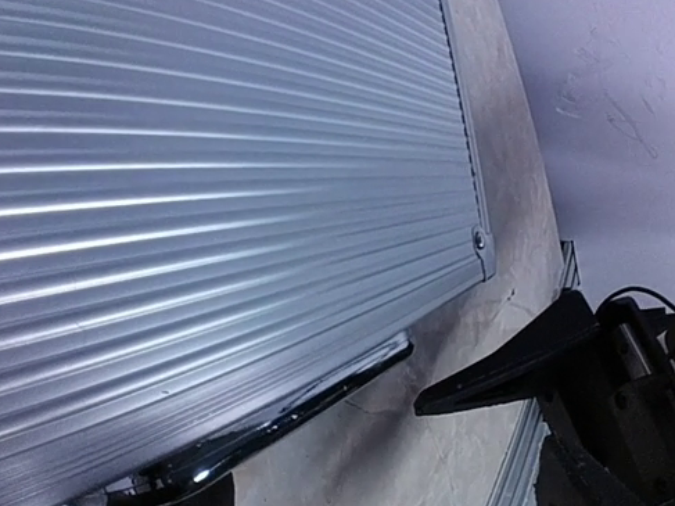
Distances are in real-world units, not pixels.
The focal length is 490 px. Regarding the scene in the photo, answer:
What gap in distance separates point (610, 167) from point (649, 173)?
0.188 feet

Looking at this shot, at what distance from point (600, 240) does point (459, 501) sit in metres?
0.51

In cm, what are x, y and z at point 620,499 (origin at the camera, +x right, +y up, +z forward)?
(4.5, -4.1, 6.3)

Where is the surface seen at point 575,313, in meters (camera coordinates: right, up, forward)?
(0.094, -0.025, 0.178)

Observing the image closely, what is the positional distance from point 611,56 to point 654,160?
0.15 m

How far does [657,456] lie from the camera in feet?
0.48

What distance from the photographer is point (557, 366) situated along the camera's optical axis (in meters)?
0.20

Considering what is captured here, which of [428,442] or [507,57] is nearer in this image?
[428,442]

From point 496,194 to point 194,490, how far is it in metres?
0.36

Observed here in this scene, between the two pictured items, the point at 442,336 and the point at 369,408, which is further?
the point at 442,336

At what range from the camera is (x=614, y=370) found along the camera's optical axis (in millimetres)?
180

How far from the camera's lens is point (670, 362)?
162 mm

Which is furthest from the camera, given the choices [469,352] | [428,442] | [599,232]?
[599,232]

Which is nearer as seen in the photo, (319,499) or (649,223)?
(319,499)

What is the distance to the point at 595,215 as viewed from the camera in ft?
2.08

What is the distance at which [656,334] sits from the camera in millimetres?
173

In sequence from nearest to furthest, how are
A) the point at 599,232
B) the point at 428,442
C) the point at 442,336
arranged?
the point at 428,442 < the point at 442,336 < the point at 599,232

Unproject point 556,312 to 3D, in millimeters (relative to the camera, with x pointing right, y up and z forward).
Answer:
(87, -25, 181)

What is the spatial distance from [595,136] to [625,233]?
0.503 ft

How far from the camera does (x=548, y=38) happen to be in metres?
0.55

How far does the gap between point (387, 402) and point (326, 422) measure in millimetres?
46

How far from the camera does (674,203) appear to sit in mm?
564

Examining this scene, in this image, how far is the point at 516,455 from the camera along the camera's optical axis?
1.227ft
